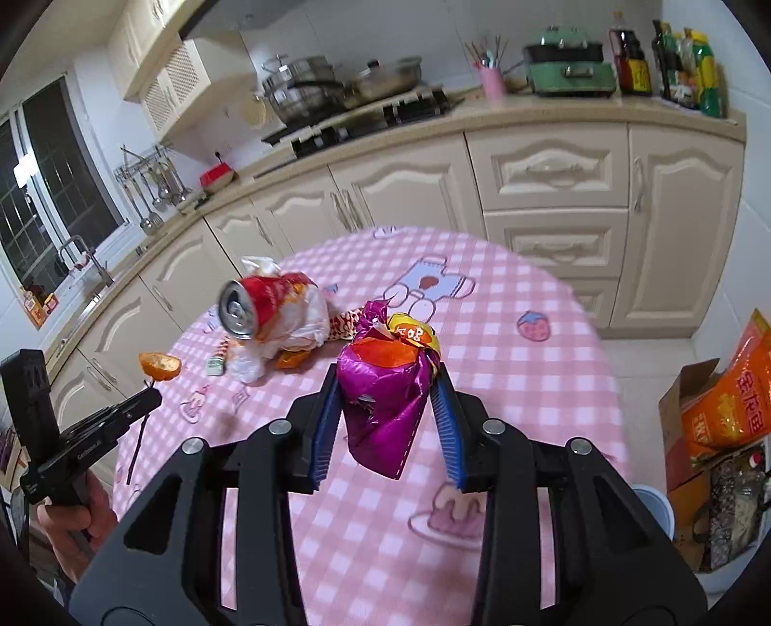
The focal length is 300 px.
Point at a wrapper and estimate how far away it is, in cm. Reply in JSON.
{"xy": [386, 372], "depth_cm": 10.2}
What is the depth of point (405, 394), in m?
0.102
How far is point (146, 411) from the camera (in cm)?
17.7
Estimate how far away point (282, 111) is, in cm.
93.4
